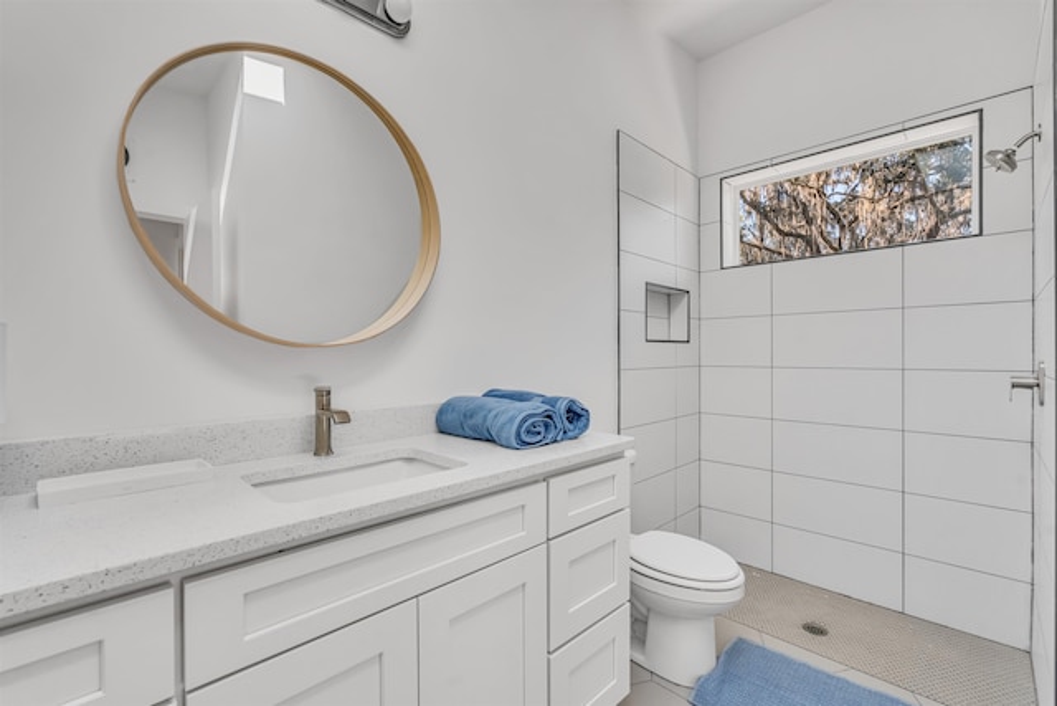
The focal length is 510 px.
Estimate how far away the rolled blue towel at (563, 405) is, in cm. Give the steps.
Edges: (491, 388), (577, 438)
Actual size ≈ 28.7 cm
Apparent size = √((577 − 491)² + (438 − 388)²) = 99 px
Depth = focal length × actual size ÷ apparent size = 510 × 28.7 ÷ 99 = 147.8 cm
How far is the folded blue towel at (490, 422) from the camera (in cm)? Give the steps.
Edges: (435, 417), (560, 431)
Actual size ≈ 34.5 cm
Apparent size = √((560 − 435)² + (431 − 417)²) = 126 px
Depth = focal length × actual size ÷ apparent size = 510 × 34.5 ÷ 126 = 139.6 cm
